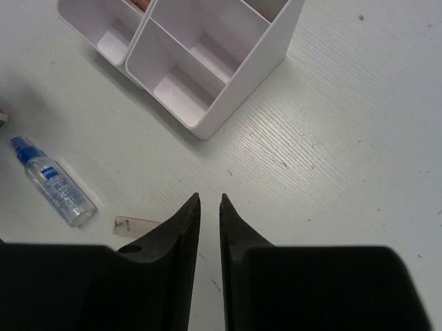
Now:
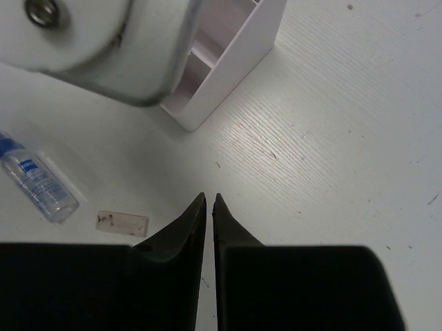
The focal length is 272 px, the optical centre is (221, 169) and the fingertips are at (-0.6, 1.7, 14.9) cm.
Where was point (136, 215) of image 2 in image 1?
[151, 220]
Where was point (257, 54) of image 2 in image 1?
[270, 67]
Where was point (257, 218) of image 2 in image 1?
[267, 225]
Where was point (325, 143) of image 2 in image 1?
[335, 153]
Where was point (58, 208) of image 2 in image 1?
[78, 213]
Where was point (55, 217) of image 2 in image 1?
[75, 222]
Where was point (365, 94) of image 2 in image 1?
[376, 105]
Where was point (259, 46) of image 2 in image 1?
[272, 59]
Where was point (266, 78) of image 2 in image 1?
[277, 88]
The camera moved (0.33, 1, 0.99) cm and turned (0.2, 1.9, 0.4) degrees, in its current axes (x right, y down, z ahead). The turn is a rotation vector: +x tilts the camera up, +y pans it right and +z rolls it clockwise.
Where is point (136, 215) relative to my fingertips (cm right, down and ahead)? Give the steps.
Match in image 1: (151, 220)
Lens distortion: small
Corrected for the turn = (151, 220) rotated by (-0.2, -1.9, -0.4) degrees = (142, 222)
Parallax in y = 222 - 215 = 7 px, too small to triangulate
Estimated depth: about 29.9 cm
Right of the camera = (x - centre x) * depth / focal length = (136 - 221) * 29.9 / 272 = -9.3 cm
Down from the camera = (y - centre y) * depth / focal length = (215 - 169) * 29.9 / 272 = 5.1 cm
Offset = (right, down, depth) - fingertips = (-9.3, 5.1, 29.9) - (-0.6, 1.7, 14.9) = (-8.7, 3.4, 15.0) cm
Would closing now pinch that exact spot? no
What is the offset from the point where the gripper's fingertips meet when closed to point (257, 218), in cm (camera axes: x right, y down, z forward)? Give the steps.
Match in image 1: (267, 225)
Lens distortion: small
Corrected for the turn = (267, 225) rotated by (-0.2, -1.9, -0.4) degrees = (258, 225)
Parallax in y = 225 - 218 = 7 px, too small to triangulate
Estimated depth: about 29.0 cm
Right of the camera = (x - centre x) * depth / focal length = (257 - 221) * 29.0 / 272 = 3.8 cm
Down from the camera = (y - centre y) * depth / focal length = (218 - 169) * 29.0 / 272 = 5.2 cm
Offset = (right, down, depth) - fingertips = (3.8, 5.2, 29.0) - (-0.6, 1.7, 14.9) = (4.4, 3.5, 14.1) cm
Would closing now pinch that exact spot? no
